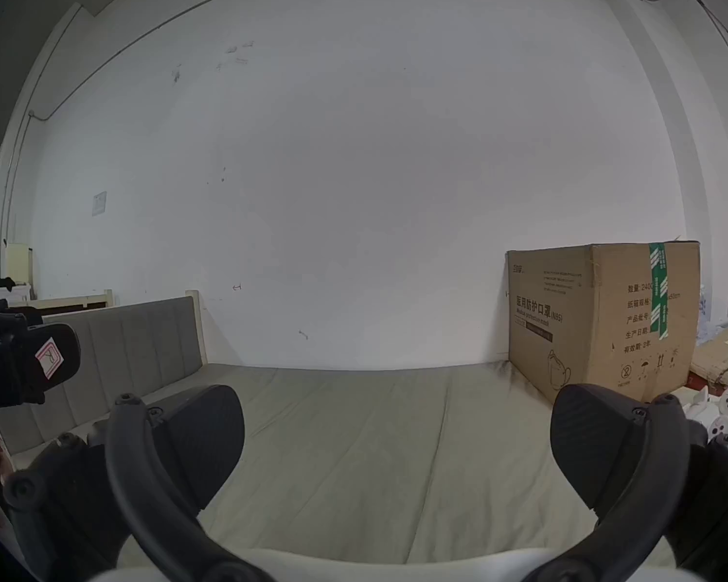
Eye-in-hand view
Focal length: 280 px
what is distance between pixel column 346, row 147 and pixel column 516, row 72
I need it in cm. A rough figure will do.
It's about 102 cm.
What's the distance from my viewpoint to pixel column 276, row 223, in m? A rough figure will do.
The depth is 1.23 m.
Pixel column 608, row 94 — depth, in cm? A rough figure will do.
89 cm, roughly.
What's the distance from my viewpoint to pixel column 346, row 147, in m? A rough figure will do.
1.15 m, roughly.
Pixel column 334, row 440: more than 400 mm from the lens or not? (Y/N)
Y
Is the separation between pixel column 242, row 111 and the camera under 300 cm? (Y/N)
Y
